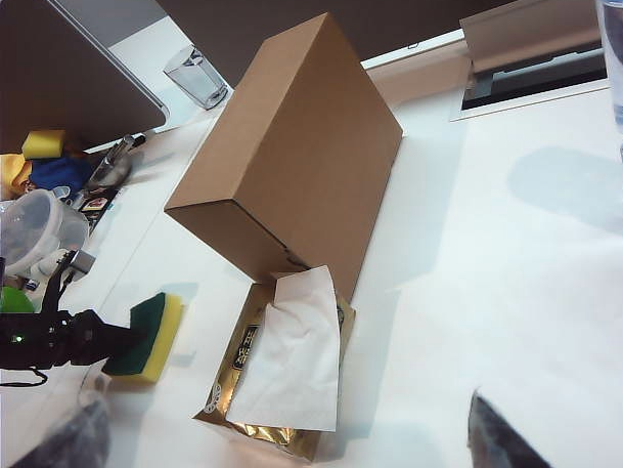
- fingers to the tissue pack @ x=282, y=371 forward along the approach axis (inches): 7.7
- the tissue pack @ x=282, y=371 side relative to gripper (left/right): left
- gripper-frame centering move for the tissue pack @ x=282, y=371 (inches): 1.4 to the left, 8.6 down
